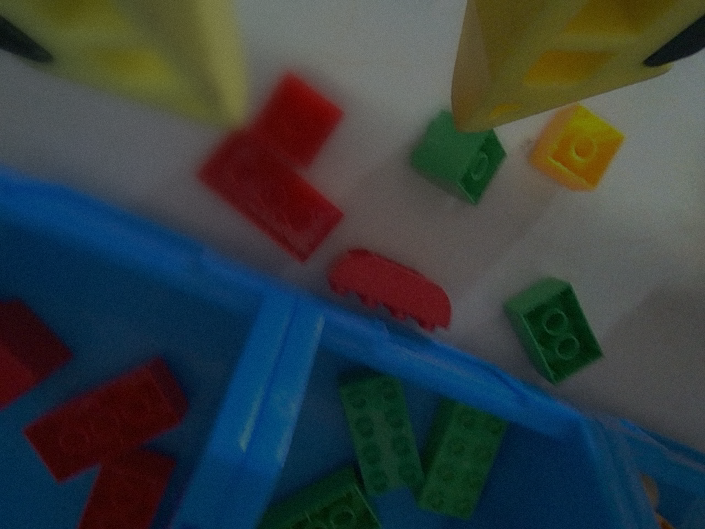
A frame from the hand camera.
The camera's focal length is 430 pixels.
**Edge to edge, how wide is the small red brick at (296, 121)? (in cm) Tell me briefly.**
Roughly 3.1 centimetres.

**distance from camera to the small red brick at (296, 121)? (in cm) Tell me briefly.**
Looks like 19.7 centimetres.

